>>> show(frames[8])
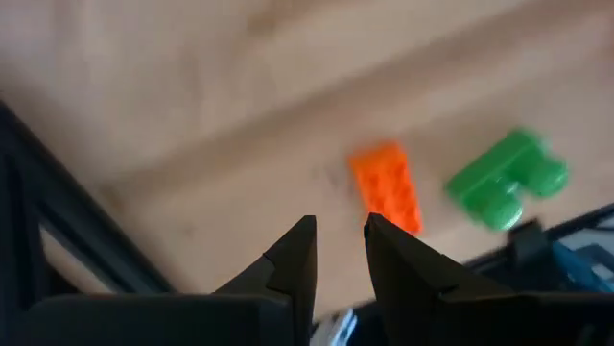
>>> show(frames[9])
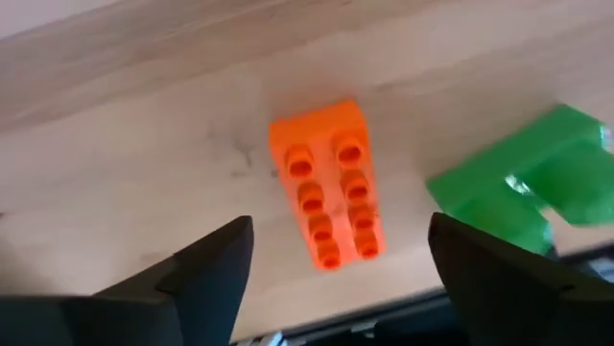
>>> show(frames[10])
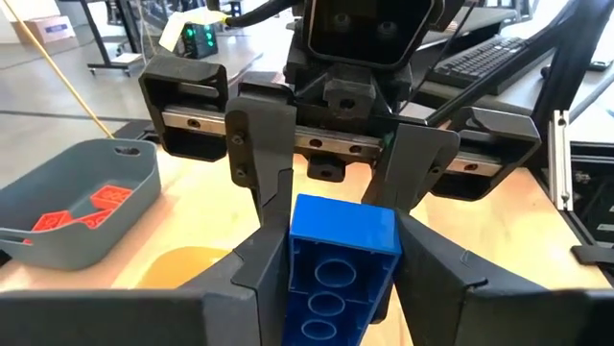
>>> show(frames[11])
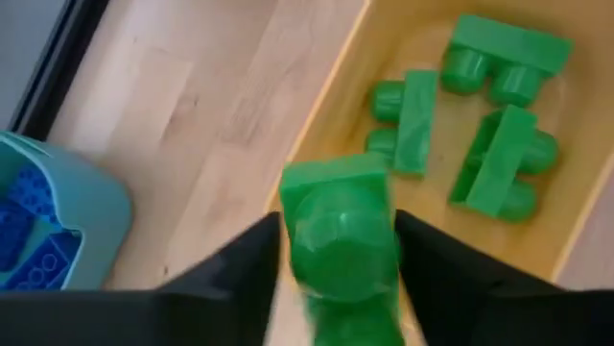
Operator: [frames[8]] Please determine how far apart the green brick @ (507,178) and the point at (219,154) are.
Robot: 0.213 meters
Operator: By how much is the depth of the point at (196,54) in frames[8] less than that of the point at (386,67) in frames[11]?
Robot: 0.046 meters
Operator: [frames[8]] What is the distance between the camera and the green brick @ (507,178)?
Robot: 0.237 meters
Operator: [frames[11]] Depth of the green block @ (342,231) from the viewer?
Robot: 0.079 meters
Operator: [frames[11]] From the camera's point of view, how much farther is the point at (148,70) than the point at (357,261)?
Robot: 0.187 meters
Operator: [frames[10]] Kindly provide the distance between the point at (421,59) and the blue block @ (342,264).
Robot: 0.790 meters
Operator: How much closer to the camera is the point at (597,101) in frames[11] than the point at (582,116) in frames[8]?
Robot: 0.063 meters
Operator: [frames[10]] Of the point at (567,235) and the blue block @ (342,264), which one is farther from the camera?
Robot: the point at (567,235)
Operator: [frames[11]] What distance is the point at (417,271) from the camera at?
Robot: 0.085 meters
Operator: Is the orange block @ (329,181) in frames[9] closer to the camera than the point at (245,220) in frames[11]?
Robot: yes
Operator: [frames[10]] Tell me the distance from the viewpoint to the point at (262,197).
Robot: 0.135 meters
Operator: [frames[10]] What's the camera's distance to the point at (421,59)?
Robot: 0.769 meters
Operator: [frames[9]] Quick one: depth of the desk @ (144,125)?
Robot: 0.125 meters
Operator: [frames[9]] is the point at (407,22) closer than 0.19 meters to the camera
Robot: yes
